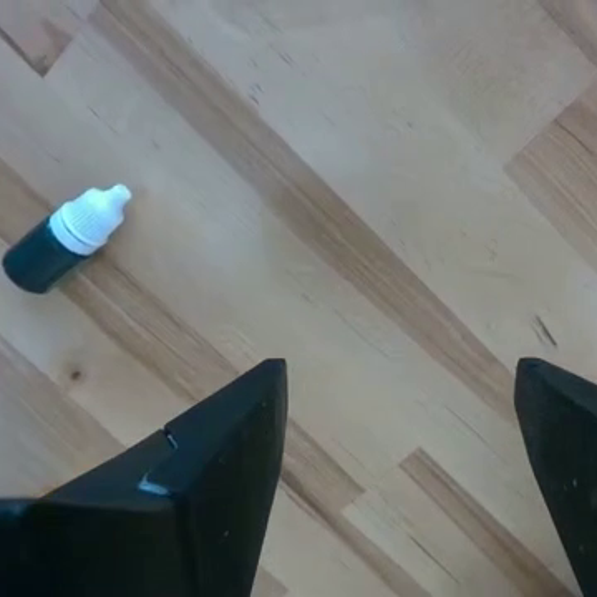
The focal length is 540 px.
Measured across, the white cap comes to 0.6 inches.
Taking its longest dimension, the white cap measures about 1.1 inches.
